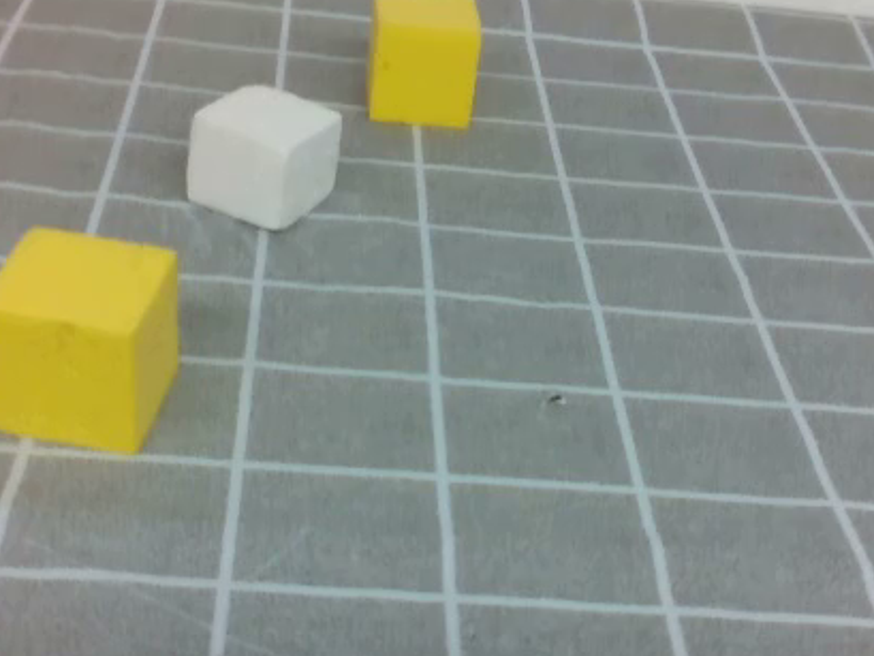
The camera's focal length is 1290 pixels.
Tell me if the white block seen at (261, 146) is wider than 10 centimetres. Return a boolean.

false

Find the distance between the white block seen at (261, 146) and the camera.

38.2 centimetres

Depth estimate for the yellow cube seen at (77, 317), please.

29.0 centimetres

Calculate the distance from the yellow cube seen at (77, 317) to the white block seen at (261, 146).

11.4 centimetres

